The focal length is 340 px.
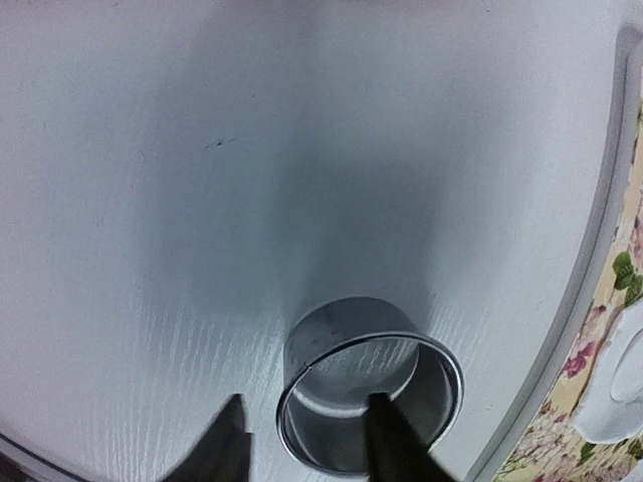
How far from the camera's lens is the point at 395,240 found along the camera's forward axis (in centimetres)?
11.9

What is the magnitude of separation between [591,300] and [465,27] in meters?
0.138

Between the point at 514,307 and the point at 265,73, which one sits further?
the point at 514,307

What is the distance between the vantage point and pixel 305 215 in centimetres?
11.6

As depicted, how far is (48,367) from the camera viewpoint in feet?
0.407

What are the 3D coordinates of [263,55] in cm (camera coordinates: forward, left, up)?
(10.4, 1.6, 6.0)

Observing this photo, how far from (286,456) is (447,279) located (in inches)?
4.31

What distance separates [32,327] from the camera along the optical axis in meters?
0.120

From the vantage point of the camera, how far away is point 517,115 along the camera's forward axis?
0.112 metres

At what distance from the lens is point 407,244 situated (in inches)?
4.71

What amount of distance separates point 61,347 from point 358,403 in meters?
0.134

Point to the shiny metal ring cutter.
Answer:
(341, 351)

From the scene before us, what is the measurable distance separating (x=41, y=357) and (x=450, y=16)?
0.762ft

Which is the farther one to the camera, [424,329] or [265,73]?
[424,329]

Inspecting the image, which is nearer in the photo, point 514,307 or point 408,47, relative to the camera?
point 408,47

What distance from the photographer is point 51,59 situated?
98 millimetres

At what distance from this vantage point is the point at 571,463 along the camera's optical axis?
158mm

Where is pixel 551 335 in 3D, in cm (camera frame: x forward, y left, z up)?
(13.2, -11.5, -4.8)
